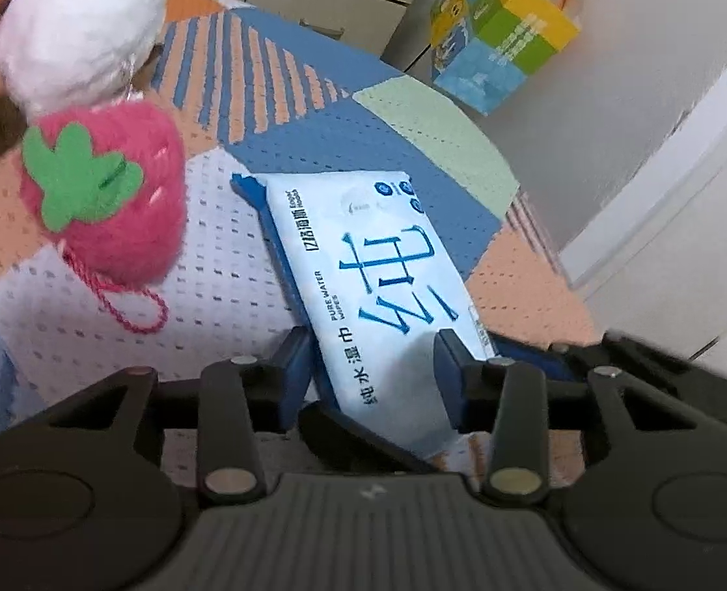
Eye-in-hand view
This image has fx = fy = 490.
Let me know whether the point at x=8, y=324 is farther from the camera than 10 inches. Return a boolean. False
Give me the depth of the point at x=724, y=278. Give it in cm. 80.6 centimeters.
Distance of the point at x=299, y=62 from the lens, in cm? 28.9 centimeters.
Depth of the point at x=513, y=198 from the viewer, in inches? 12.2 inches.
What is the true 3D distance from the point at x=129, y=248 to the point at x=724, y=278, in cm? 105.8 centimeters.
